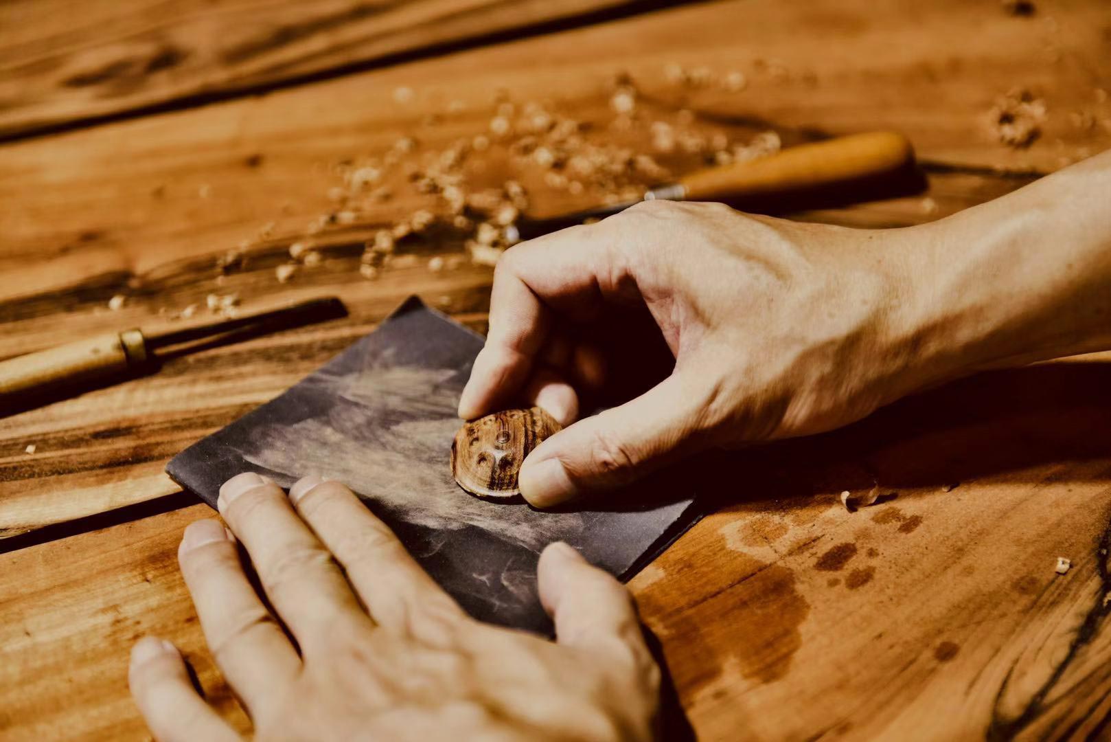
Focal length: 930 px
Depth reading at the tool with light wooden handle at column 763, row 178?
Answer: 0.381 meters
Which is the closer of the two, pixel column 12, row 416 or pixel column 219, row 100?
Answer: pixel column 12, row 416
The carved wooden pendant at column 498, row 449 from pixel column 219, row 100, distance?
Answer: 0.290 meters
Any idea how far the black sandpaper at column 411, row 470 is from the tool with light wooden handle at column 763, row 178?
Answer: 0.189 meters
Estimate the real-world distance between pixel column 12, row 416 and pixel column 106, row 518.
Answer: 0.066 meters
Which one is deeper in the image, the black sandpaper at column 411, row 470 or pixel column 42, row 312?
Answer: pixel column 42, row 312
Report the depth value at the carved wooden pendant.
Answer: 0.293 meters
